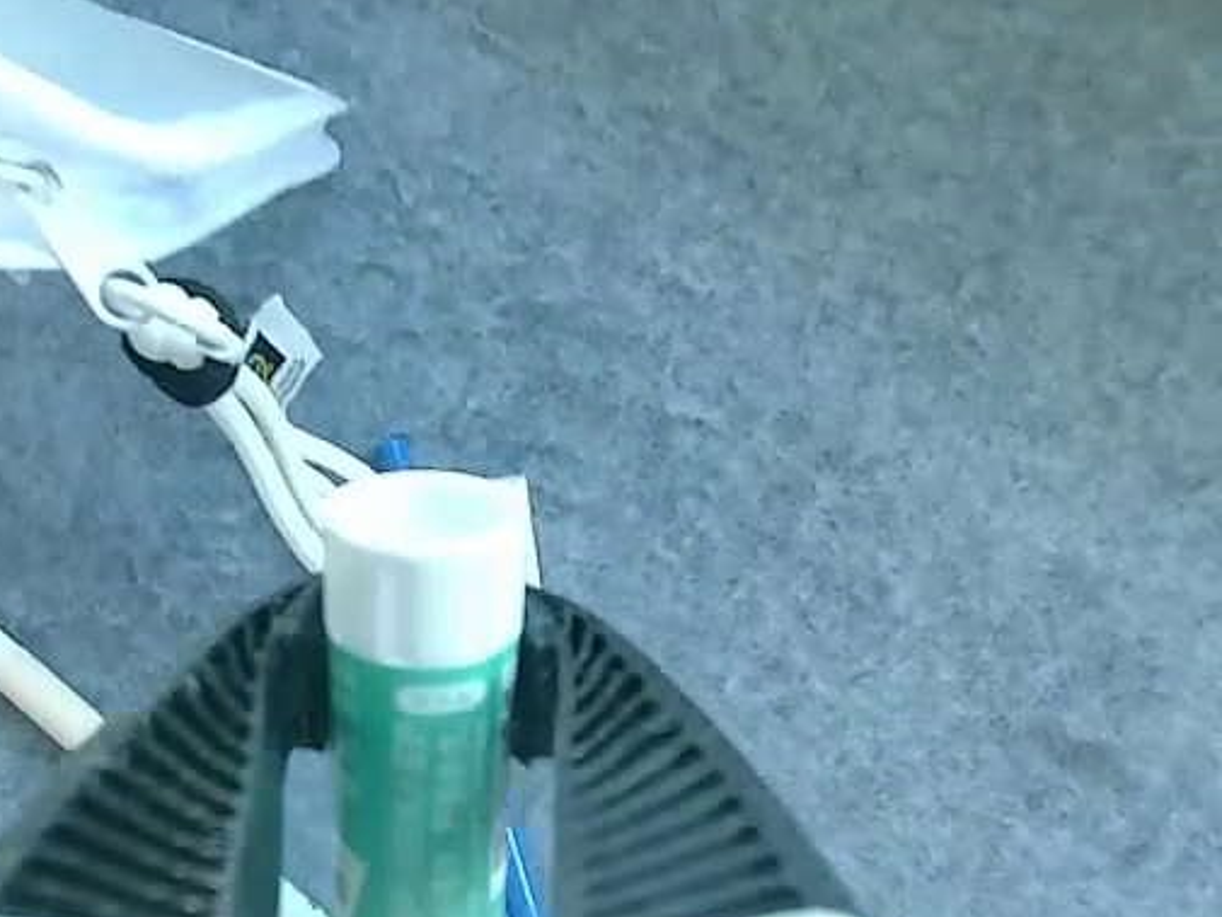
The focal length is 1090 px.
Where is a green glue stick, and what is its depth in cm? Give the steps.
Pixel: (419, 768)
Edge pixels: (332, 725), (506, 725)
Apparent size = 506 - 332 = 174 px
Physical size ≈ 1.9 cm
Distance from the camera = focal length * physical size / apparent size = 1090 * 1.9 / 174 = 11.9 cm
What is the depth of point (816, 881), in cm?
8.3
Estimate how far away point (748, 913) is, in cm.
8.0
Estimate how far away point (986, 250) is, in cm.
33.0
